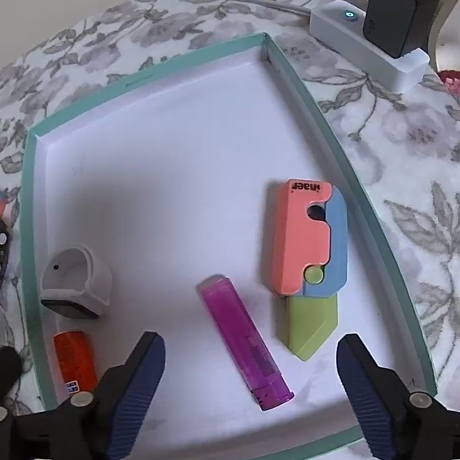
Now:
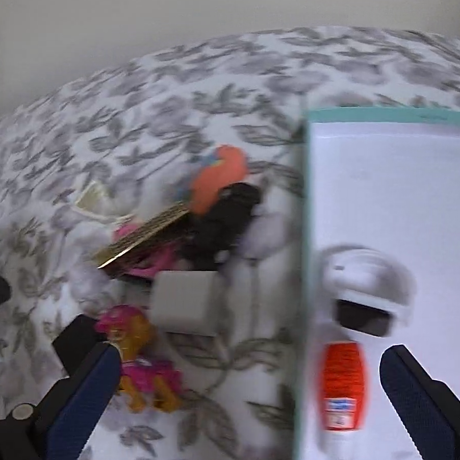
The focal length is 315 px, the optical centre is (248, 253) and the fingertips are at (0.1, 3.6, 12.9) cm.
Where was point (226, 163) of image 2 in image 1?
out of view
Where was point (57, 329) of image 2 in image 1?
out of view
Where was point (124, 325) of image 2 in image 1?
out of view
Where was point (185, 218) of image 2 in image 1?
out of view
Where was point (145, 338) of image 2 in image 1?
out of view
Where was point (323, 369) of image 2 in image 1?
[58, 359]
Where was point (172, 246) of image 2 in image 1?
out of view
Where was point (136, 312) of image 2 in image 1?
out of view
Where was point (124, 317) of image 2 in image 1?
out of view
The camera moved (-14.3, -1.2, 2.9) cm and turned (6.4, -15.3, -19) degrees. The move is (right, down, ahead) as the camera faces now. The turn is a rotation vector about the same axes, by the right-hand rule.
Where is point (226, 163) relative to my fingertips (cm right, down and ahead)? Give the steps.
Same point in image 1: out of view, so can't triangulate
Estimated depth ≈ 25.4 cm
Right of the camera ≈ -1.8 cm
Down from the camera ≈ -7.5 cm
From the fingertips = (right, down, depth) − fingertips = (-1.8, -7.5, 25.4) − (0.1, 3.6, 12.9) = (-1.9, -11.1, 12.5) cm
If I closed now, would that point be between the fingertips? no
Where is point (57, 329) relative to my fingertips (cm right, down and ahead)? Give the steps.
Same point in image 1: out of view, so can't triangulate
Estimated depth ≈ 24.9 cm
Right of the camera ≈ -17.8 cm
Down from the camera ≈ 7.0 cm
From the fingertips = (right, down, depth) − fingertips = (-17.8, 7.0, 24.9) − (0.1, 3.6, 12.9) = (-17.9, 3.4, 12.0) cm
If I closed now, would that point be between the fingertips? no
